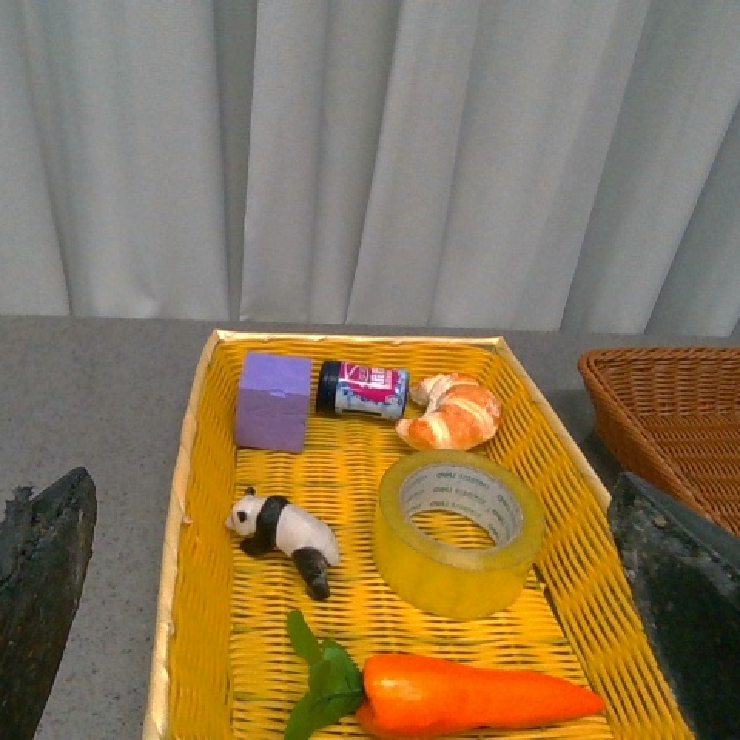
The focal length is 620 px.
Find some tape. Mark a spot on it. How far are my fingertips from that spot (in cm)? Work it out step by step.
Where the fingertips would meet: pixel (352, 491), depth: about 10.2 cm
Tape: pixel (454, 581), depth: about 37.7 cm
Ahead = object depth - fingertip depth = 37.7 - 10.2 = 27.5 cm
Right of the fingertips: about 9.0 cm
Down from the fingertips: about 10.6 cm
Distance = sqrt(ahead^2 + right^2 + down^2) = sqrt(27.5^2 + 9.0^2 + 10.6^2) = 30.8 cm
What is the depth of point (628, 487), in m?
0.095
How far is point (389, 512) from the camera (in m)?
0.406
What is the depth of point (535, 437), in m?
0.489
